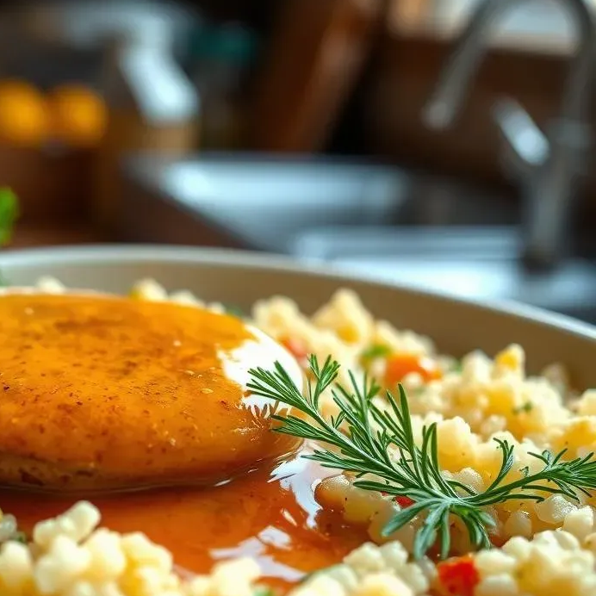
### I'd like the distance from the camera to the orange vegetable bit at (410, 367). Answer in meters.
Roughly 0.319 m from the viewpoint.

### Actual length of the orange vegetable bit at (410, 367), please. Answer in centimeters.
1.1 cm, roughly.

